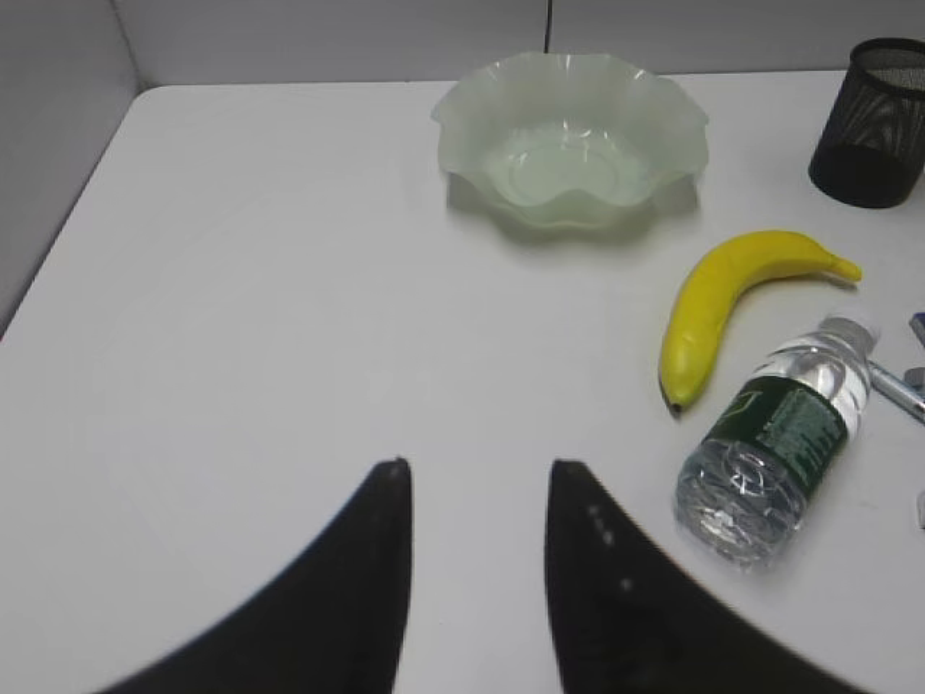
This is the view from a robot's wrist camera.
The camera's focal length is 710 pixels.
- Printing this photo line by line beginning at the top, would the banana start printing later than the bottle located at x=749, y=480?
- No.
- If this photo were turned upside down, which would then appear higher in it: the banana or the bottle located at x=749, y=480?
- The bottle.
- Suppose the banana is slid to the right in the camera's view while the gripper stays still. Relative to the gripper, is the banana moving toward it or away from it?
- Away from it.
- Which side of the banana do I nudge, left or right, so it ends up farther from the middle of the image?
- Left.
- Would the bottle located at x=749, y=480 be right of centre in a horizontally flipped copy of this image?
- No.
